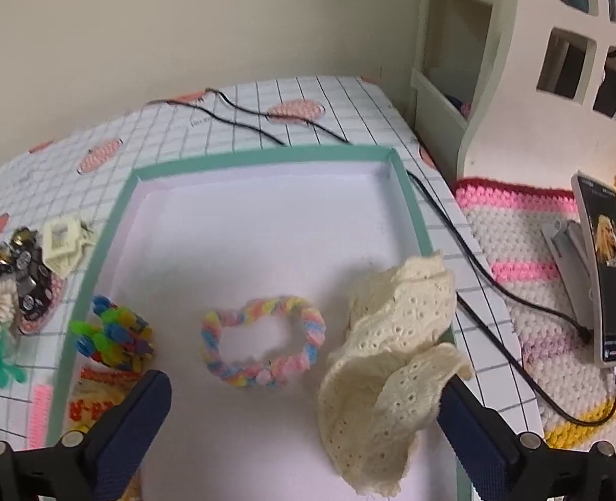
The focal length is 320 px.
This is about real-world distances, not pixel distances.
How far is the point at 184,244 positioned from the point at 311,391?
14.1cm

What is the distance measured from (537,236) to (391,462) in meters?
0.253

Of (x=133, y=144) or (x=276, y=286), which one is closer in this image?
(x=276, y=286)

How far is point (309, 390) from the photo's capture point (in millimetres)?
158

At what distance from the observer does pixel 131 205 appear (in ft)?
0.784

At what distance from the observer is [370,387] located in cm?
12.6

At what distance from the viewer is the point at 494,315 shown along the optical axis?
0.609 feet

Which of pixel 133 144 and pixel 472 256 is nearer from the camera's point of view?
pixel 472 256

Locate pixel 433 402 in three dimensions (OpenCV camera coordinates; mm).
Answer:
(42, 49, 89)

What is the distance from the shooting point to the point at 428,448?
0.135m

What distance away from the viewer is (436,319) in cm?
12.8

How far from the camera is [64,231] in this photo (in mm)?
214

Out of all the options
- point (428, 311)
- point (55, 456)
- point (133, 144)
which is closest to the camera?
point (55, 456)

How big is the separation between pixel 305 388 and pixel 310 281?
6.9 centimetres

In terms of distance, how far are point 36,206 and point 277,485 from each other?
0.402 m

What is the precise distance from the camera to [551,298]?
200 millimetres

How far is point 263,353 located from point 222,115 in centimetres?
30.1

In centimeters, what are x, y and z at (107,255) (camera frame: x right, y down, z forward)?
(-15.0, 0.1, 20.1)

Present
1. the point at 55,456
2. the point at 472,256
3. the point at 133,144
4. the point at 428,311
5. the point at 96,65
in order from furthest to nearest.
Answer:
the point at 96,65, the point at 133,144, the point at 472,256, the point at 428,311, the point at 55,456

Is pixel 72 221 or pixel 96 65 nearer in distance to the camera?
pixel 72 221

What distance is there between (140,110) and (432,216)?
428mm

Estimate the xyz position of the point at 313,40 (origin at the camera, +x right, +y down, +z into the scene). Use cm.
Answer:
(1.2, -32.8, 41.1)

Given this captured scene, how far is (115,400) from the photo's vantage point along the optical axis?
0.432 feet
